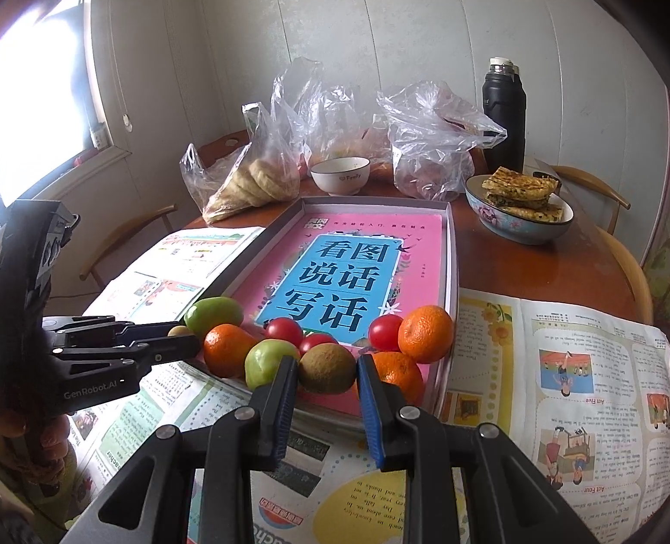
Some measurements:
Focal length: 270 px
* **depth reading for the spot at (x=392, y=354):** 151 mm
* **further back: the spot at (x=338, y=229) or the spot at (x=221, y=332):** the spot at (x=338, y=229)
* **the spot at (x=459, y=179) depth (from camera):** 385 mm
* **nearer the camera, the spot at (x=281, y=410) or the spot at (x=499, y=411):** the spot at (x=281, y=410)
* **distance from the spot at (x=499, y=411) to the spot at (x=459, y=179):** 358 mm
